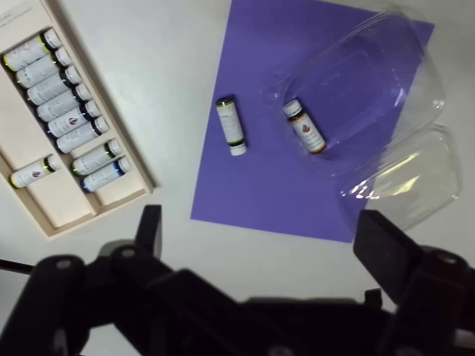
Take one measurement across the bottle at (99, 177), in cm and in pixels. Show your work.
Actual size ~ 7.7 cm
Endpoints: (82, 188), (128, 162)
Apparent size = sqrt((128 - 82)**2 + (188 - 162)**2) = 53 px
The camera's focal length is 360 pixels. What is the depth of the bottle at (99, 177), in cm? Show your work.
Depth = focal length * actual size / apparent size = 360 * 7.7 / 53 = 52.3 cm
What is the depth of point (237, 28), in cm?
46.6
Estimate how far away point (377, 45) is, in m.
0.47
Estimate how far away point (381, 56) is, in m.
0.48
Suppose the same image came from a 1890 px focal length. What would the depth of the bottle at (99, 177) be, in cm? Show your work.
Depth = focal length * actual size / apparent size = 1890 * 7.7 / 53 = 274.6 cm
